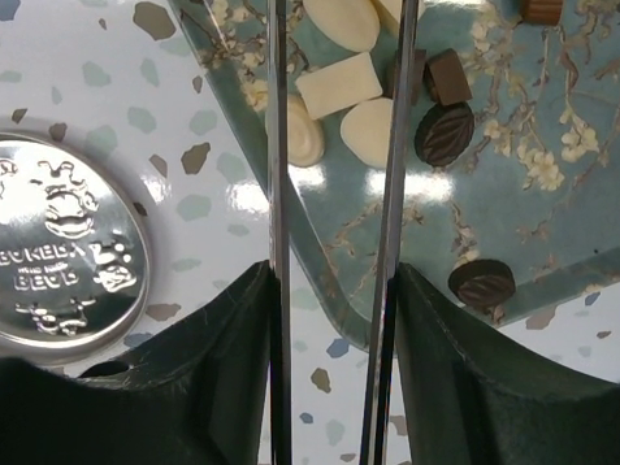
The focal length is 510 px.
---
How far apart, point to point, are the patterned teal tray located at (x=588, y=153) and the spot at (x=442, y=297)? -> Approximately 0.198 metres.
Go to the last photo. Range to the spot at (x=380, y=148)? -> Approximately 0.243 metres.
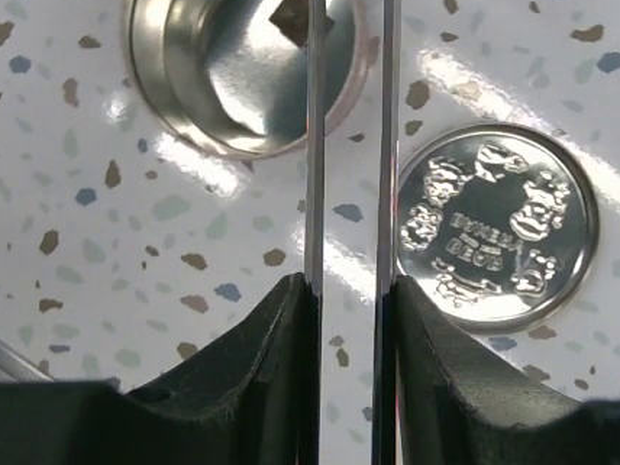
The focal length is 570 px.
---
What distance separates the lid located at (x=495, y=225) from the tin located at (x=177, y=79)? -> Approximately 0.227 metres.
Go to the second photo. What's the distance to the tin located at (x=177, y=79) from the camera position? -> Approximately 0.373 metres.
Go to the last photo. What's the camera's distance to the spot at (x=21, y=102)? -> Approximately 0.409 metres.
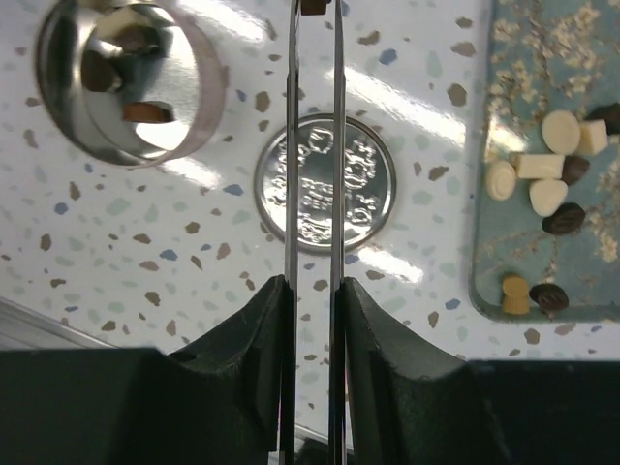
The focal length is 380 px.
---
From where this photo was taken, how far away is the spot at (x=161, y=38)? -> Approximately 0.333 metres.
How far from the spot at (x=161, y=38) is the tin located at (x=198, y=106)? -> Approximately 0.095 metres.
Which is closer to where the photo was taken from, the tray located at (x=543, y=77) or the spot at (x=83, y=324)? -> The tray located at (x=543, y=77).
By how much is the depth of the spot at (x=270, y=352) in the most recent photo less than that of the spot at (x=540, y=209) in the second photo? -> 0.261 metres.
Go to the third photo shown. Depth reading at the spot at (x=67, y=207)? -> Approximately 0.394 metres.
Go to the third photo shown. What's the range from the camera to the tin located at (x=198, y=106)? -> Approximately 0.295 metres.
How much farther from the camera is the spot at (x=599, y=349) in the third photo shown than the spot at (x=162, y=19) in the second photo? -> 0.064 metres.
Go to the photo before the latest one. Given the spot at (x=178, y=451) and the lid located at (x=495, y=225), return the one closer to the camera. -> The spot at (x=178, y=451).
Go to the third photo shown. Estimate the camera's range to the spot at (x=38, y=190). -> Approximately 0.390 metres.
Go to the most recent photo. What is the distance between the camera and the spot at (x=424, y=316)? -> Approximately 0.408 metres.
